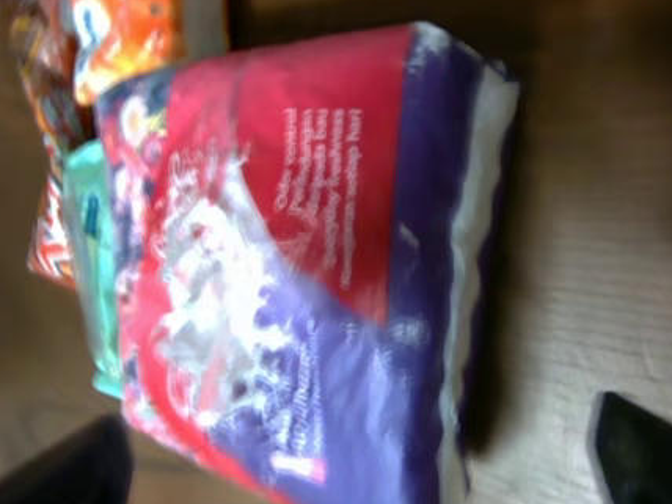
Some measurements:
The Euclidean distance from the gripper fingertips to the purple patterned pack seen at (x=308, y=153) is 59 millimetres.
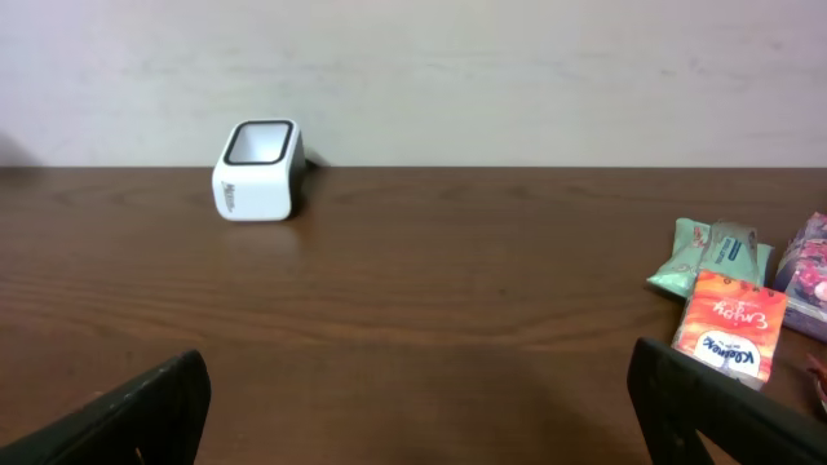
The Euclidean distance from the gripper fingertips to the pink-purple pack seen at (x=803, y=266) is 361 millimetres.
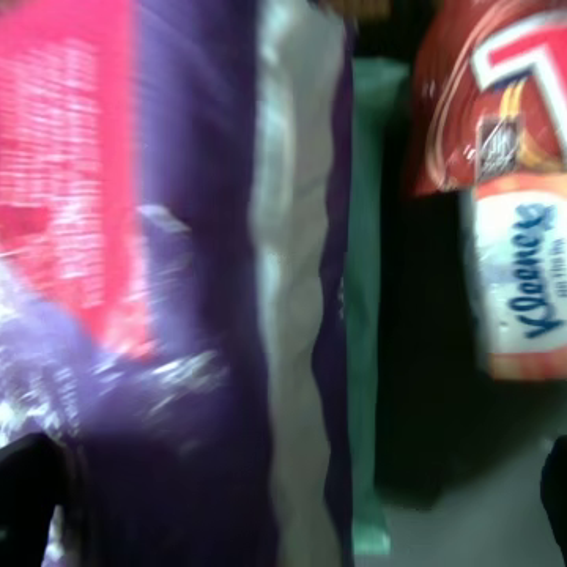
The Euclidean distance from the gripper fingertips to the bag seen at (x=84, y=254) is 52 millimetres.
